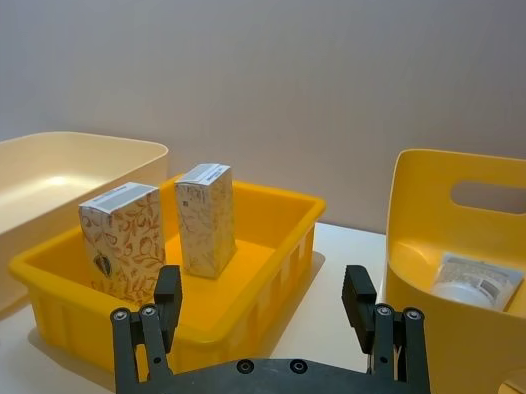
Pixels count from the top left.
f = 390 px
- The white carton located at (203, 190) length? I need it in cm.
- 11.1 centimetres
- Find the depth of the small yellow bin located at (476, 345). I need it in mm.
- 179 millimetres
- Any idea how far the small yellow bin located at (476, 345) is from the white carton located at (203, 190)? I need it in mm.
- 235 millimetres
